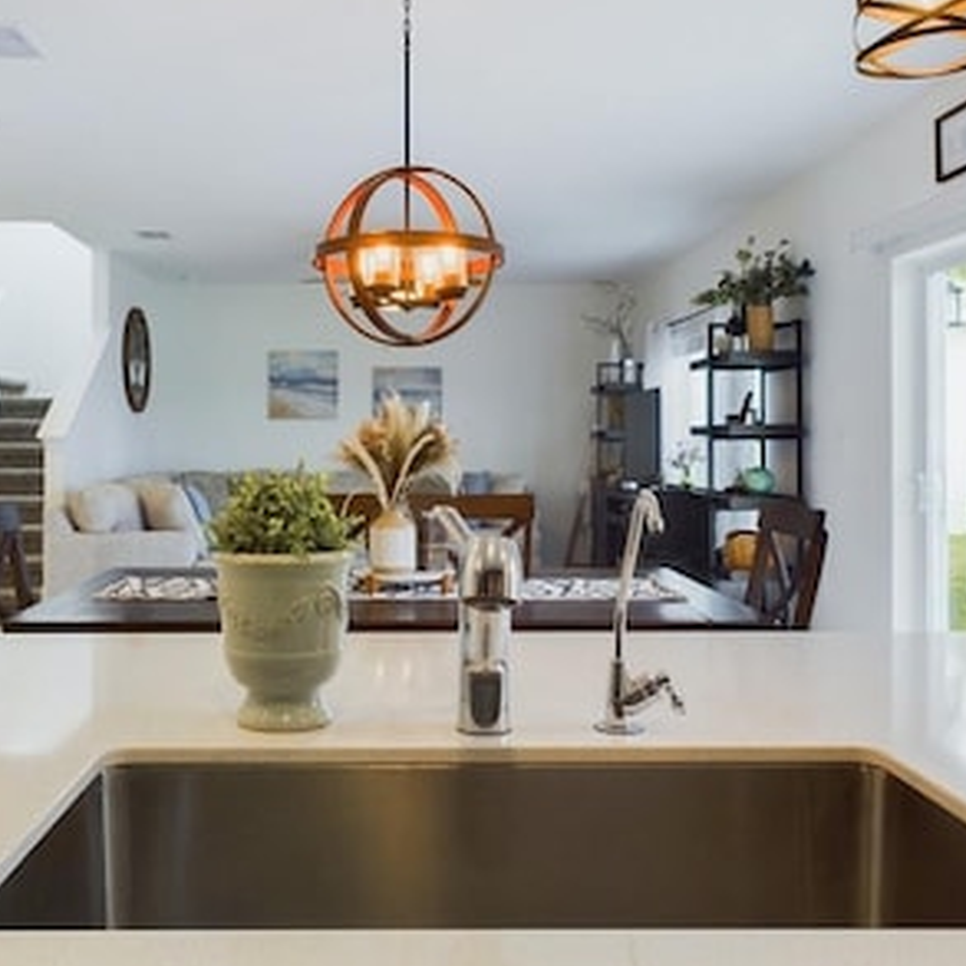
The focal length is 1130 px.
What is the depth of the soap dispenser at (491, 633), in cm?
120.5
